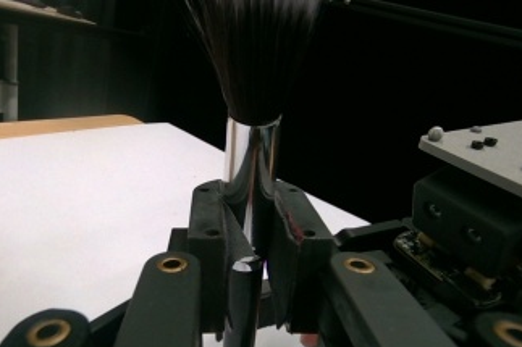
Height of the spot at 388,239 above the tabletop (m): 0.118
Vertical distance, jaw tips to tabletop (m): 0.140
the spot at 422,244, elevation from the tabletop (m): 0.127
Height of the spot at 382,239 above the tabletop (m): 0.118
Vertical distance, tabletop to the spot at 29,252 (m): 0.000
